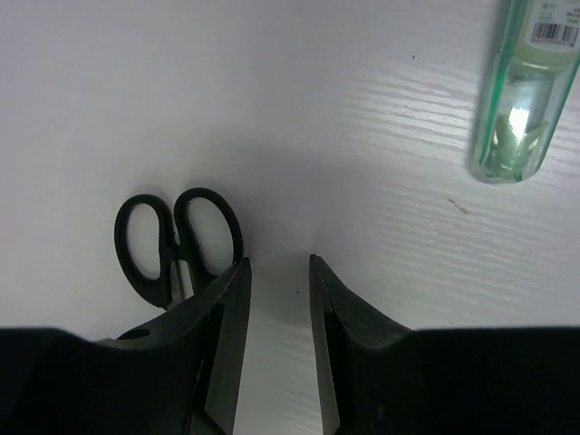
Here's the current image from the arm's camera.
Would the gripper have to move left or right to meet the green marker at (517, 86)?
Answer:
Should be right.
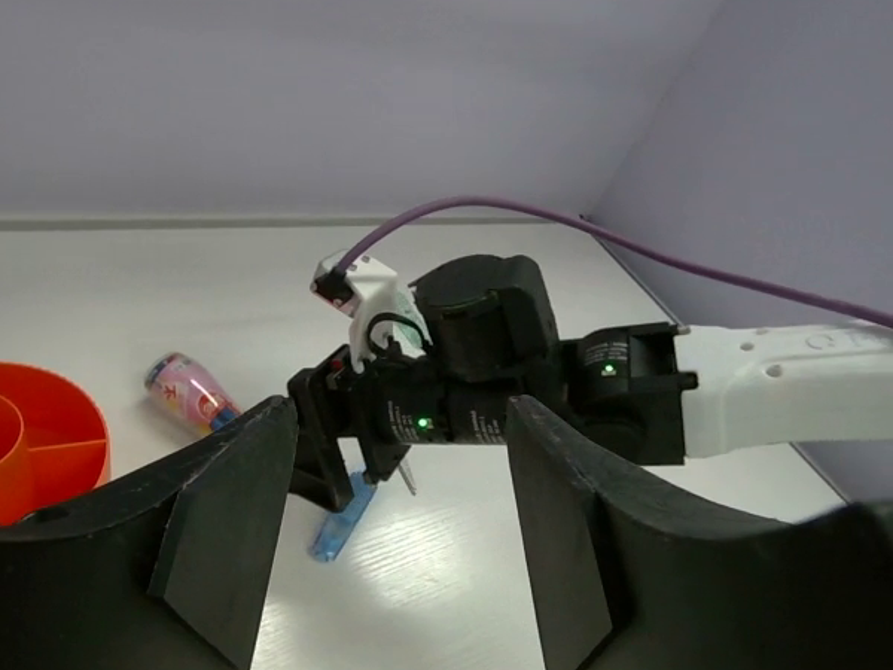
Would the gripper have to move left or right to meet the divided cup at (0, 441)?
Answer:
Should be left.
